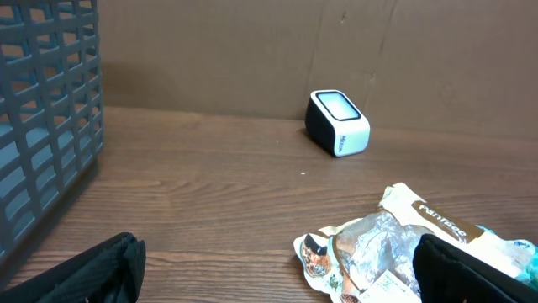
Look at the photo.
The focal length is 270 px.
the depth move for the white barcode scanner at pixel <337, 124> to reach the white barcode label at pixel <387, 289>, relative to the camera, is closer
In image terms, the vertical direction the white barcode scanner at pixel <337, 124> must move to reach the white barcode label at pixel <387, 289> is down.
